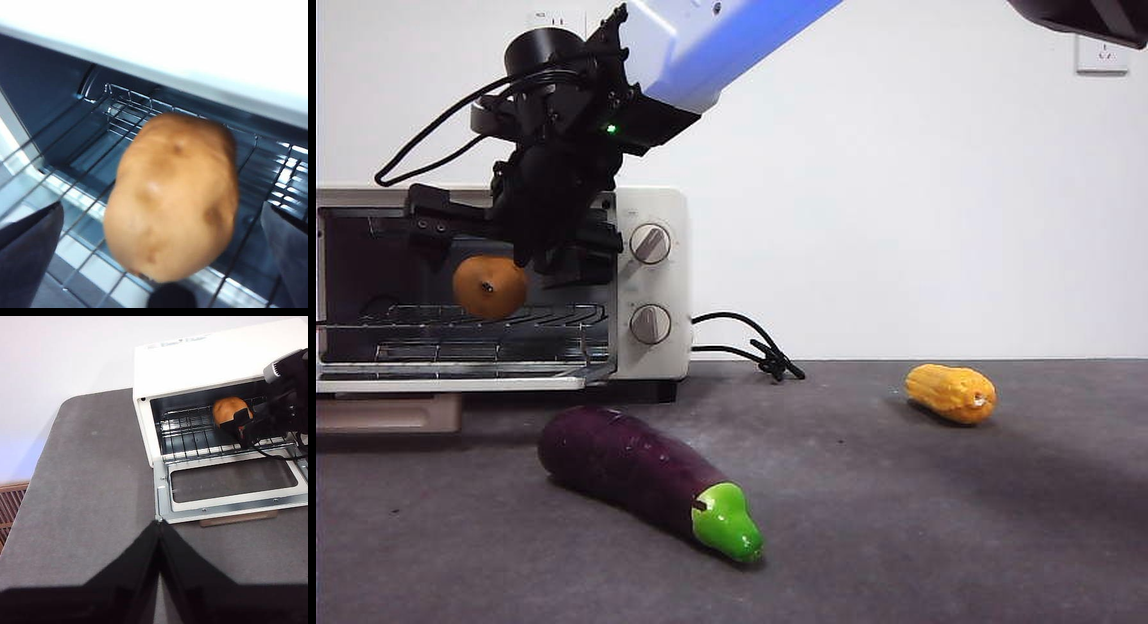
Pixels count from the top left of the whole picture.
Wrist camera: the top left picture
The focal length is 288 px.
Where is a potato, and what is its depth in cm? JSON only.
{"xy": [173, 195], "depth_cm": 12.0}
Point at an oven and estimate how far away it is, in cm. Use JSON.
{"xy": [247, 57], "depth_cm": 7.5}
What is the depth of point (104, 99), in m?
0.281
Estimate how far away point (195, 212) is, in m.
0.118
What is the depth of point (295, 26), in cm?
6.6
